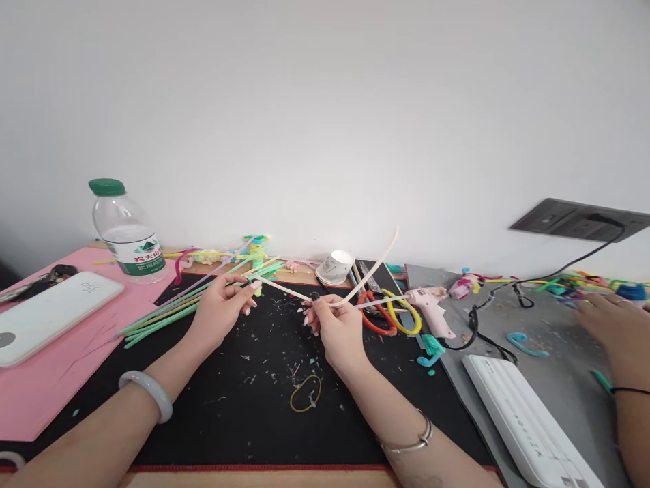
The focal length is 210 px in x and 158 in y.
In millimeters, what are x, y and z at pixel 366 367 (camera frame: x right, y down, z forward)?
(47, 191, 259)

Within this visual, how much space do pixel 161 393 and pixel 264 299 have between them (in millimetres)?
206

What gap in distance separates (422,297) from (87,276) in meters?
0.561

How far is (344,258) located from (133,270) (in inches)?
14.30

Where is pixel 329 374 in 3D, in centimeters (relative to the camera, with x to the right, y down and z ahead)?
(0.4, 23.5, 29.4)

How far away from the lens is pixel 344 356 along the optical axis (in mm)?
256

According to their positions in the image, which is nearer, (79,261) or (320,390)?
(320,390)

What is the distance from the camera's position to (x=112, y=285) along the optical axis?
294 millimetres

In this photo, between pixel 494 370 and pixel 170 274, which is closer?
pixel 494 370

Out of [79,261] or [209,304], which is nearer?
[209,304]

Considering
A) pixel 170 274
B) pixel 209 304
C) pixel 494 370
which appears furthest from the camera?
pixel 170 274

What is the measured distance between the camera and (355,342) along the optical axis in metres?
0.272

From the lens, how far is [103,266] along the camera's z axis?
341mm

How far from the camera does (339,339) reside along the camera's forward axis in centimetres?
26.7

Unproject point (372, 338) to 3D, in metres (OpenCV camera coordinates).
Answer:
(0.076, 0.207, 0.366)

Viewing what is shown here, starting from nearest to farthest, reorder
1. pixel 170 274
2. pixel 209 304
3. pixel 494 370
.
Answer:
pixel 209 304
pixel 494 370
pixel 170 274

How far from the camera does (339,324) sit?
27.9cm

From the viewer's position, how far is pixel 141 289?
32.5cm

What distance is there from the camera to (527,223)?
0.486m

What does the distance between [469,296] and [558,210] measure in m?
0.269

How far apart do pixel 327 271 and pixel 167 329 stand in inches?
11.75

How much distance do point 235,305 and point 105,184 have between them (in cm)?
25.2

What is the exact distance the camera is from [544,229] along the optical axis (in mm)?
504
